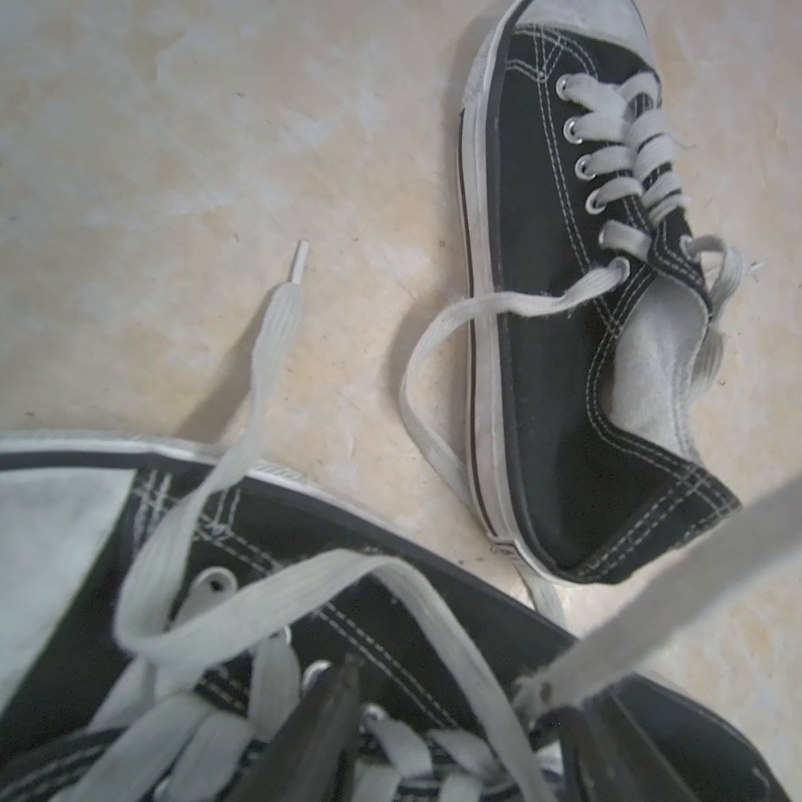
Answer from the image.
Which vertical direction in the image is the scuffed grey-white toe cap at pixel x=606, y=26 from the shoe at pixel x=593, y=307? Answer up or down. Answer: up
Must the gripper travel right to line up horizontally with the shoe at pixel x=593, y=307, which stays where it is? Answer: yes
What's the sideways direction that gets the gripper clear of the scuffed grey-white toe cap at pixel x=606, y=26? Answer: left
